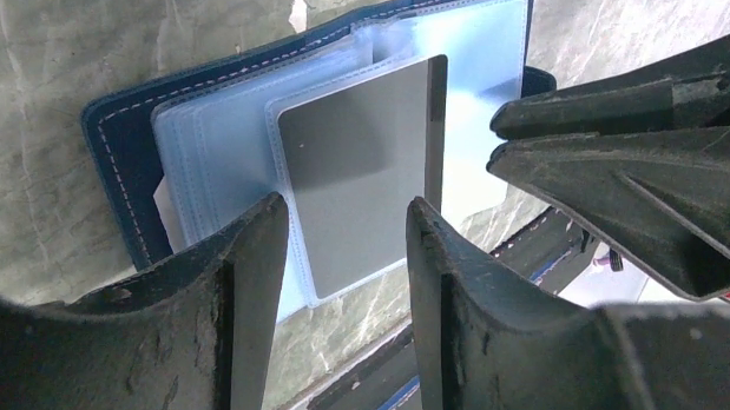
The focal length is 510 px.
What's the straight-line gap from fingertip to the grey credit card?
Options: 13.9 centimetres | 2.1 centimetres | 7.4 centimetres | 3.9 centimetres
2.1 centimetres
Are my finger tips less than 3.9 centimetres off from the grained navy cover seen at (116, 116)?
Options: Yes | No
No
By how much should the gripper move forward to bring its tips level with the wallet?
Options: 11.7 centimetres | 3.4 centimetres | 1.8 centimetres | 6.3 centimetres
1.8 centimetres
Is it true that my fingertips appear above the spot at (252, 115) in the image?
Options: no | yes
no
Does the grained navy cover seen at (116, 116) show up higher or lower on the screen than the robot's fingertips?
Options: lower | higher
higher
